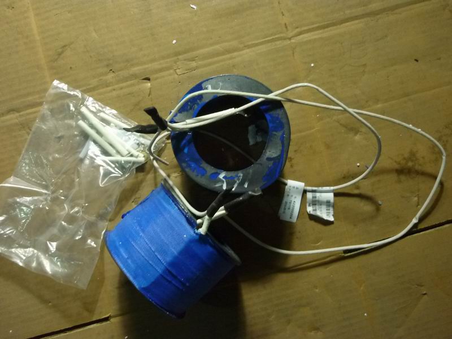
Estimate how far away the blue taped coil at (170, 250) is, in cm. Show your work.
Edge pixels: (127, 211), (208, 291)
True span ≈ 10.0 cm
Span in the image = √((208 - 127)² + (291 - 211)²) = 114 px
Focal length ≈ 430 px
Depth = focal length × true span / span in the image = 430 × 10.0 / 114 = 37.7 cm
